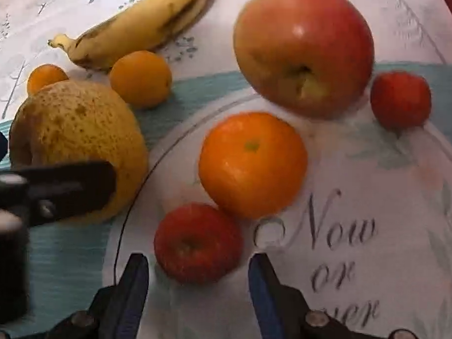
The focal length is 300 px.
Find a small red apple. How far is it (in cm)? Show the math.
Position in the image: (197, 242)
Edge pixels: (153, 243), (243, 243)
Size in pixels = 243 − 153 = 90 px
Real size ≈ 3.5 cm
Distance = focal length × real size ÷ size in pixels = 300 × 3.5 ÷ 90 = 11.7 cm
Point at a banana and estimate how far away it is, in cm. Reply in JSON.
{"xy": [156, 18], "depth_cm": 17.4}
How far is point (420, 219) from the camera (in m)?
0.117
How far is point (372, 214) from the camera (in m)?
0.124
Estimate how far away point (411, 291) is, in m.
0.106
